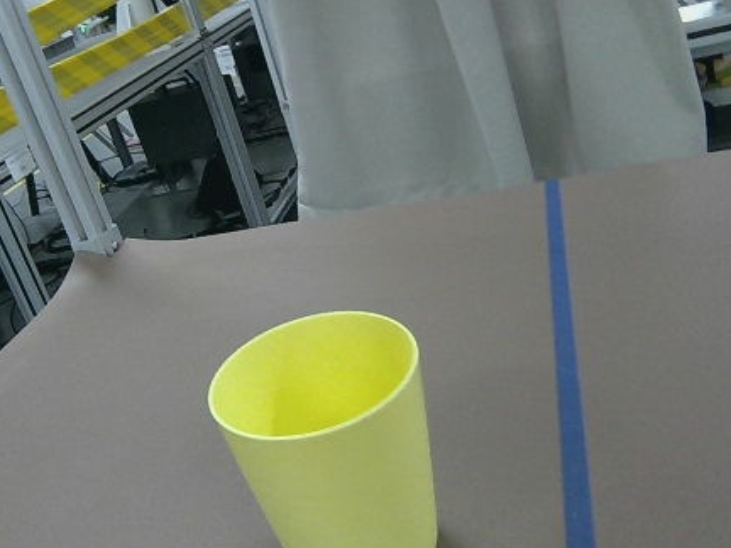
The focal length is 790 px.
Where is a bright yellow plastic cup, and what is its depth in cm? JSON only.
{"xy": [318, 408], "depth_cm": 32.7}
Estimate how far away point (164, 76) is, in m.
2.198
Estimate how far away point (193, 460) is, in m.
0.409
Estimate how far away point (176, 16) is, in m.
2.462
